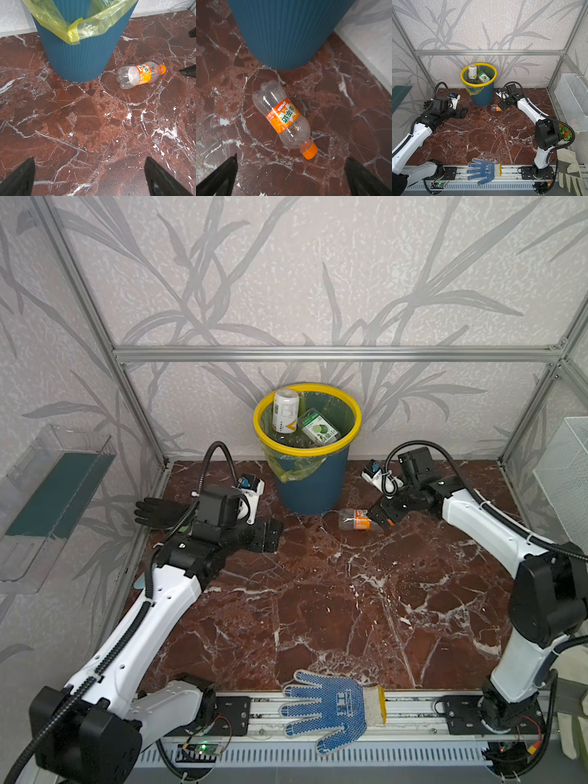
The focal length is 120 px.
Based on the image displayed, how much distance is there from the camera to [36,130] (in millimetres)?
303

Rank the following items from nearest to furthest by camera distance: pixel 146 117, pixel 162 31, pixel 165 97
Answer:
pixel 146 117, pixel 165 97, pixel 162 31

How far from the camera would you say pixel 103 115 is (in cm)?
35.2

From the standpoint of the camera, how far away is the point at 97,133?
330 millimetres

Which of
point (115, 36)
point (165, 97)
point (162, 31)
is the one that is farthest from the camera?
point (162, 31)

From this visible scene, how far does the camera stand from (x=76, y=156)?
301mm

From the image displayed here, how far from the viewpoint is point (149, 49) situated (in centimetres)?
48.6

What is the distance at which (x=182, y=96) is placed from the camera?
431mm

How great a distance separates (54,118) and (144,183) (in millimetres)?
270

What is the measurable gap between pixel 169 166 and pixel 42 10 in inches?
16.75

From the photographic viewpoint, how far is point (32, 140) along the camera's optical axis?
0.292 meters

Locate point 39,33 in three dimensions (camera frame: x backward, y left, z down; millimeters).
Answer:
(-256, 128, -133)

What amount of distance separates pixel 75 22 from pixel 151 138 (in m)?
0.329

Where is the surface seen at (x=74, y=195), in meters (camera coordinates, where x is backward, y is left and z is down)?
(-0.272, 0.052, 0.201)

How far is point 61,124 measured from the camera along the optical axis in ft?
1.052

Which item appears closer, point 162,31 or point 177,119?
point 177,119

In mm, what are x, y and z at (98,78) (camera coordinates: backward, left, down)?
(-393, 0, -59)

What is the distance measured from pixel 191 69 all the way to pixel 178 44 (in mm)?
358

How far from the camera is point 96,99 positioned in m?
0.366

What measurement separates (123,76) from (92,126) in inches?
6.23

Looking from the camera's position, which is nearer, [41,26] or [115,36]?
[41,26]

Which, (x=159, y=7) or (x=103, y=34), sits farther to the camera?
(x=159, y=7)

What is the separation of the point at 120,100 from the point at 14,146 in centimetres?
30.3
